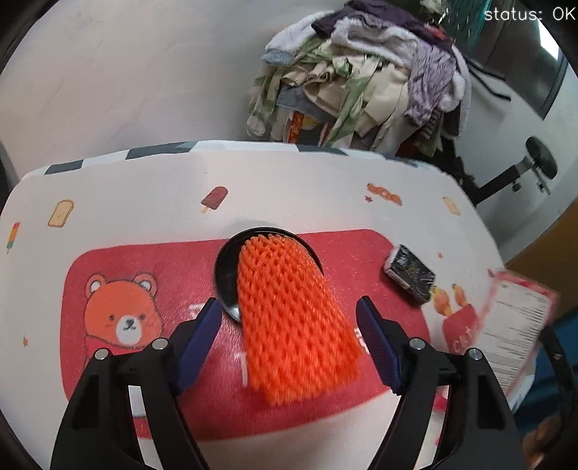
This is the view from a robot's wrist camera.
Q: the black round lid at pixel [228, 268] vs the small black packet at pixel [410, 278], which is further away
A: The small black packet.
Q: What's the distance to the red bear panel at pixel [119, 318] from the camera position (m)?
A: 0.142m.
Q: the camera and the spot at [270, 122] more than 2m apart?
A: Nope.
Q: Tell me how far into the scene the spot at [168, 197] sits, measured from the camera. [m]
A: 0.221m.
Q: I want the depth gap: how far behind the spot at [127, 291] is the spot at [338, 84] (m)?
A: 0.333m.
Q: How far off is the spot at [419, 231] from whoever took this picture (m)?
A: 0.281m.
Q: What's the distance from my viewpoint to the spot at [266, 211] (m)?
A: 0.240m.
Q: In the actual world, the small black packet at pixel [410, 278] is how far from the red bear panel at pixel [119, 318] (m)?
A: 0.282m.
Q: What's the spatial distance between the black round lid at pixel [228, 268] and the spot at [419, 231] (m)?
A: 0.263m.
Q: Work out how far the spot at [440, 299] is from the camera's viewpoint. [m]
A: 0.224m.
